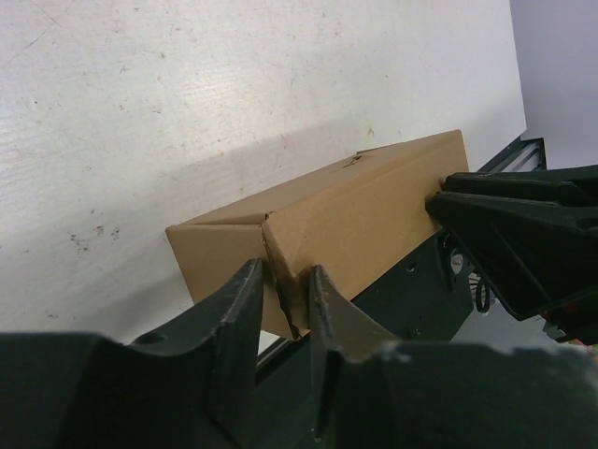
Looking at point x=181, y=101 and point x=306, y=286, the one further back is point x=181, y=101.
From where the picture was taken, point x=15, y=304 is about 161mm away.
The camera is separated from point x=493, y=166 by 530mm.
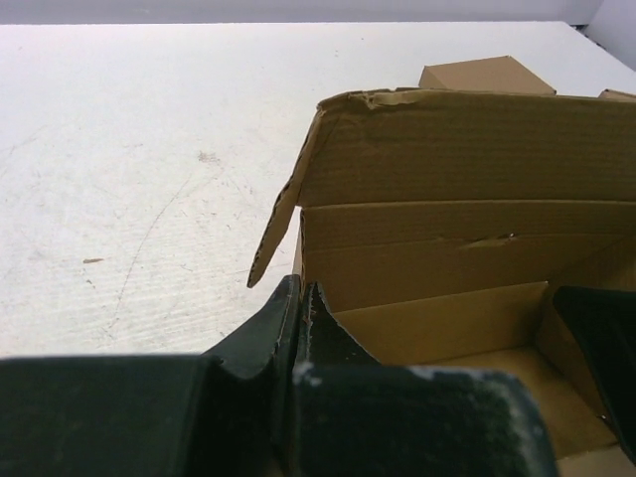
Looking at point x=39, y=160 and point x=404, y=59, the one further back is point x=404, y=59.
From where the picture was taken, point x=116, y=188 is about 313mm away.
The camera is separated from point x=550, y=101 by 114mm.
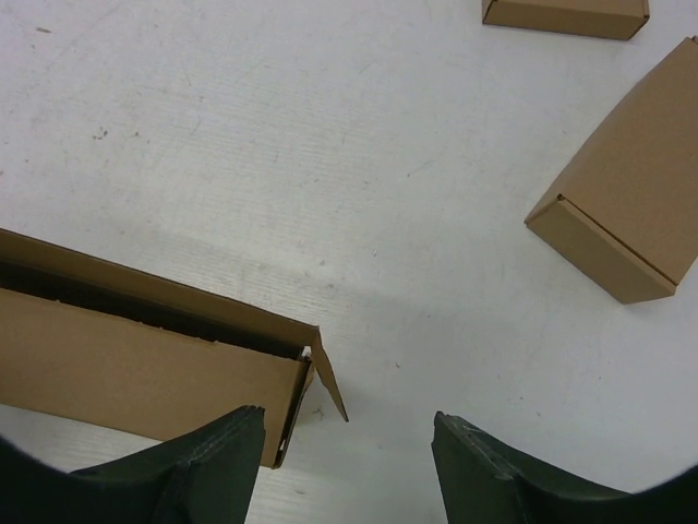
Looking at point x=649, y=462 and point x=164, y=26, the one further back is point x=164, y=26.
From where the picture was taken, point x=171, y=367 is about 189mm away.
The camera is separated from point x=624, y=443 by 282mm.
